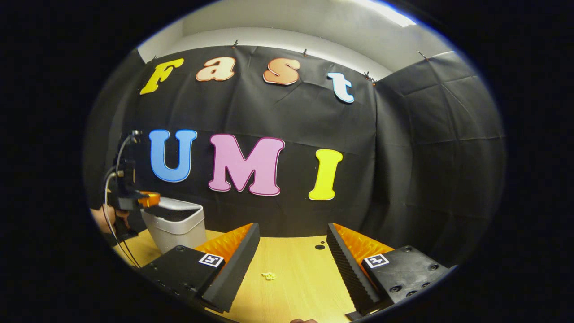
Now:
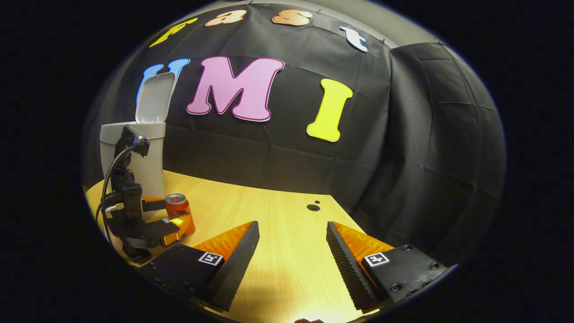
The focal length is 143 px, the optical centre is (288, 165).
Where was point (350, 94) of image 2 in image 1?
[340, 157]
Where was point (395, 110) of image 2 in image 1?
[380, 156]
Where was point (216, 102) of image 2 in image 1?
[234, 181]
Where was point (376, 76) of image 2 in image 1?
[362, 128]
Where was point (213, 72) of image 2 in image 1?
[224, 152]
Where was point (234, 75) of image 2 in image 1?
[244, 157]
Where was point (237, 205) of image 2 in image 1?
[264, 254]
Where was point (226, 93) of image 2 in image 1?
[241, 174]
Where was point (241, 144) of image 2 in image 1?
[259, 210]
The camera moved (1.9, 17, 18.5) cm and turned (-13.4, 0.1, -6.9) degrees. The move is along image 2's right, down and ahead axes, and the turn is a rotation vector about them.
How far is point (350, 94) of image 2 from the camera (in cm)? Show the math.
Match in image 1: (340, 157)
Lens distortion: too large to triangulate
Estimated depth ≈ 51.3 cm
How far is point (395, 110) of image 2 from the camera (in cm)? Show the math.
Match in image 1: (380, 156)
Lens distortion: too large to triangulate
Estimated depth ≈ 55.3 cm
